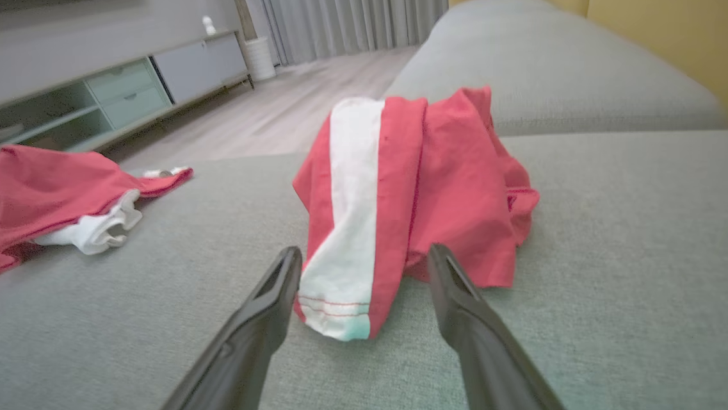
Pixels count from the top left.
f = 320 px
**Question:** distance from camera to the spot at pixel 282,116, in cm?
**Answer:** 200.9 centimeters

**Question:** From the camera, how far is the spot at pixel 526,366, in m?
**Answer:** 0.064 meters

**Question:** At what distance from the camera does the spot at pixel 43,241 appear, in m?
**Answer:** 0.290 meters

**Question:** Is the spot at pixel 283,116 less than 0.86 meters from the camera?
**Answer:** No

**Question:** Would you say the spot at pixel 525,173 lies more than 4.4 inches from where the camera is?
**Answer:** Yes

